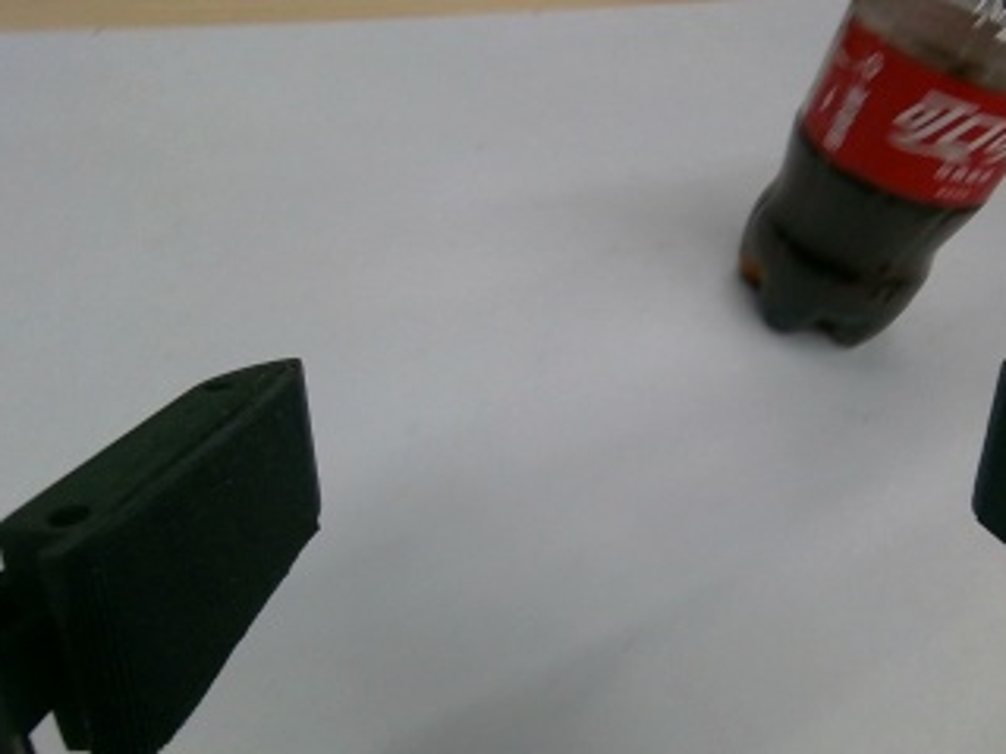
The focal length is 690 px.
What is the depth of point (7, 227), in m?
0.200
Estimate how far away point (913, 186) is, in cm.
19.3
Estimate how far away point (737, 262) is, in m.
0.259
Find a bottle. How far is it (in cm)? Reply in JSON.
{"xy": [950, 73], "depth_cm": 17.4}
